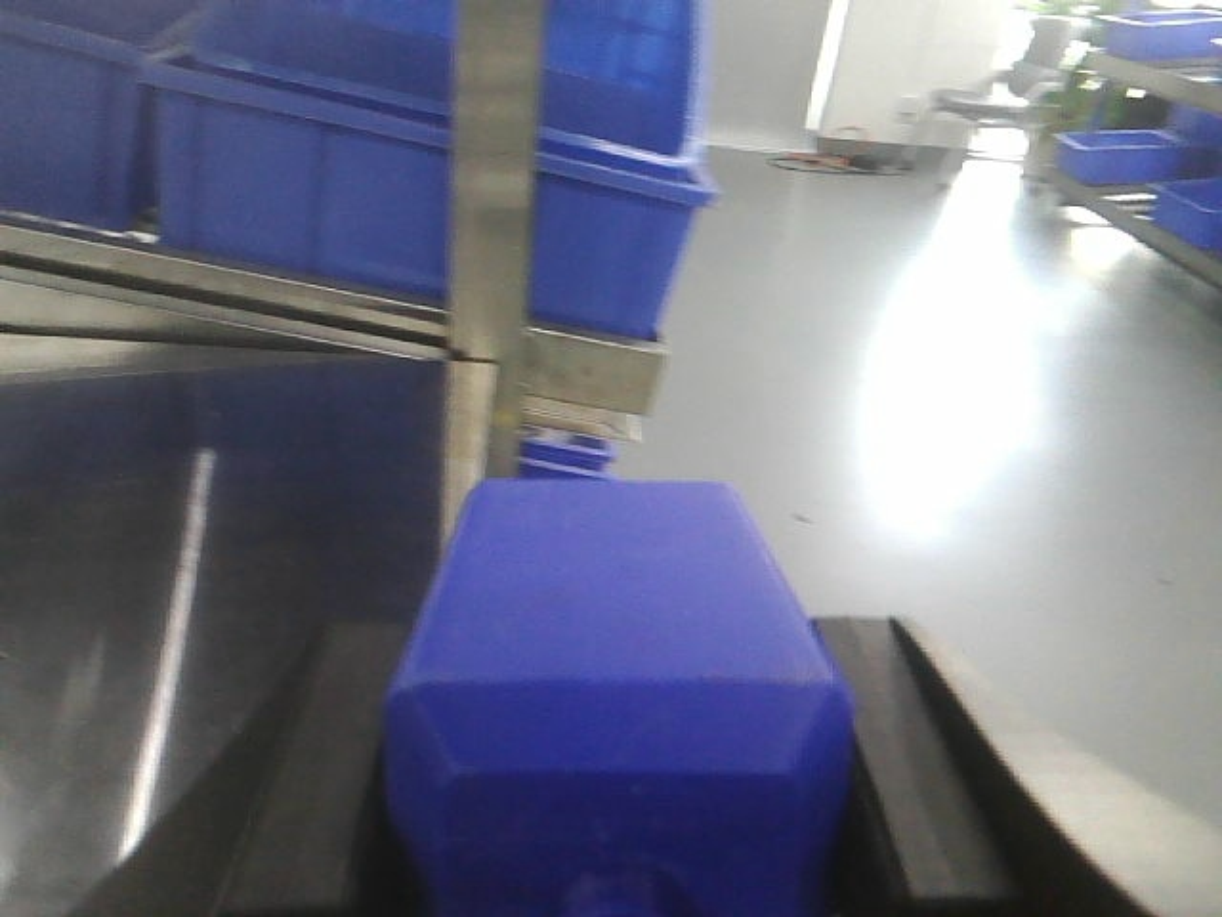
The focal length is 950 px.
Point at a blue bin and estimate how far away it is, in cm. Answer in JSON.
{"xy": [621, 707], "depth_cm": 8.1}
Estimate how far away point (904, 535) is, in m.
1.765
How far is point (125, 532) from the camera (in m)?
0.527
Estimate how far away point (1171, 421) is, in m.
2.216
